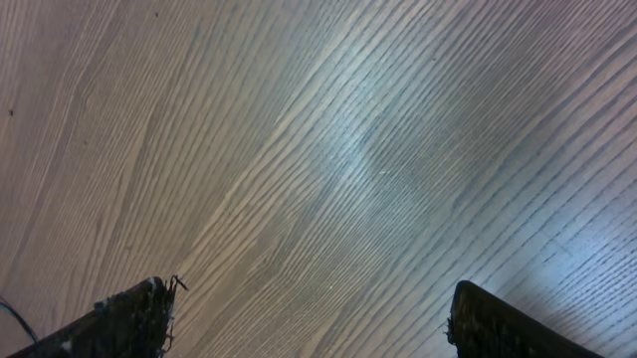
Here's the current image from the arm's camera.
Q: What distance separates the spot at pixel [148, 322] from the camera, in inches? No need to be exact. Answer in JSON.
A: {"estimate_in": 3}
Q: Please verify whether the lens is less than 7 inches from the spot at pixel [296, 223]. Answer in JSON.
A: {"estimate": false}
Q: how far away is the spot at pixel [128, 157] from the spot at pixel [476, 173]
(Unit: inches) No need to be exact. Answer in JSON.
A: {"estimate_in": 14}
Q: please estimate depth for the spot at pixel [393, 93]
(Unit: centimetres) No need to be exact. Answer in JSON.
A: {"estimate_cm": 27}
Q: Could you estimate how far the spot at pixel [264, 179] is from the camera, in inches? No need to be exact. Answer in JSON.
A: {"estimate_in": 13}
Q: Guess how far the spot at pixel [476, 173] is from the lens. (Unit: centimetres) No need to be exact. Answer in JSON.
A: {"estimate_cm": 26}
